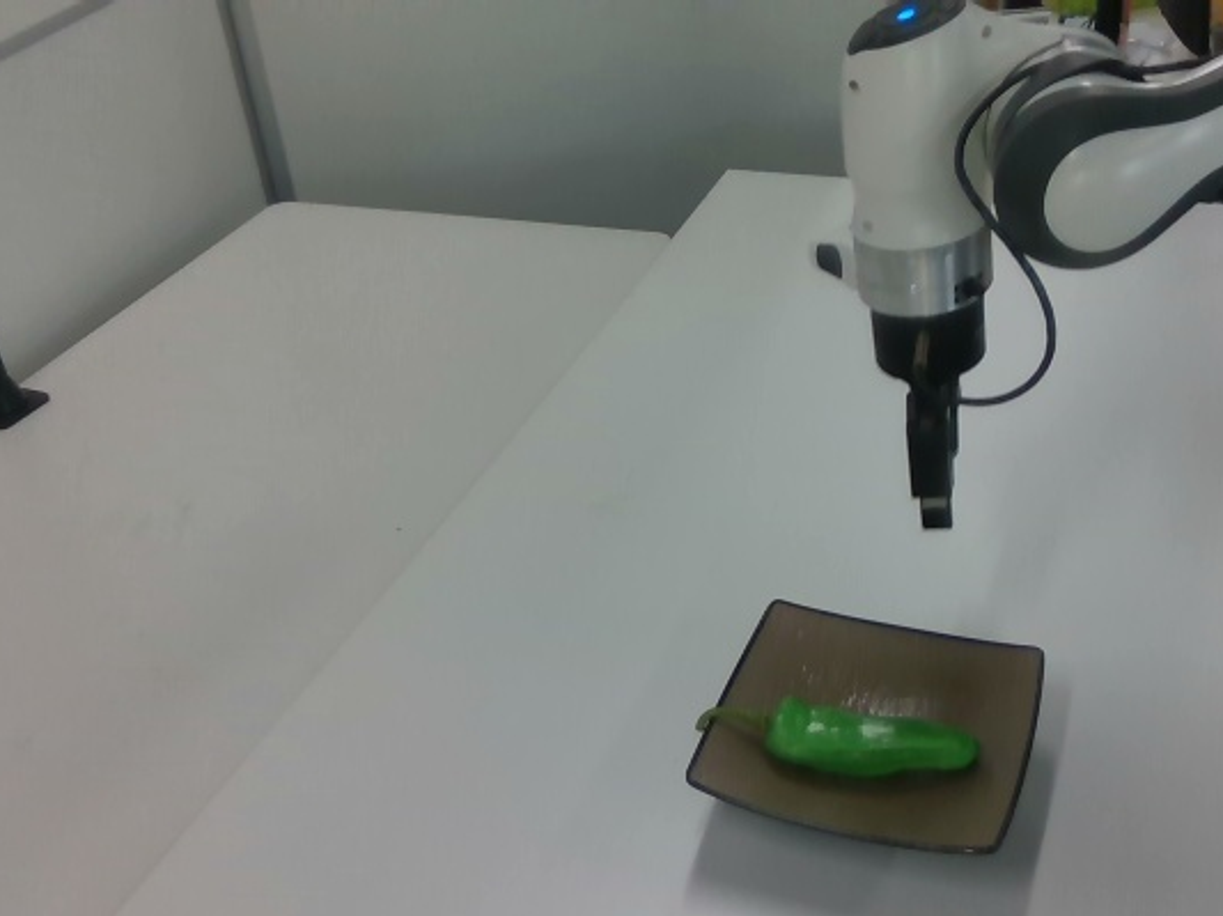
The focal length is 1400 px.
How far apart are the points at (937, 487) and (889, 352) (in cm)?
9.7
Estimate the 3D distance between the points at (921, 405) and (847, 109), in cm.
20.8
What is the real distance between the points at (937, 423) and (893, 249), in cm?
12.0
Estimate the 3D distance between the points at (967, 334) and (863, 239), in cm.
9.5
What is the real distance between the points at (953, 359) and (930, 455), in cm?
6.5
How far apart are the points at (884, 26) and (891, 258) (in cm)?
13.7
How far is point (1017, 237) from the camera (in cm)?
79.3
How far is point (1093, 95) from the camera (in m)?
0.753
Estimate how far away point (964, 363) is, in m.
0.931
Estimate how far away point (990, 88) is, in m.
0.831
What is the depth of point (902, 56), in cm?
80.3
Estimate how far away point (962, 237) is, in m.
0.870
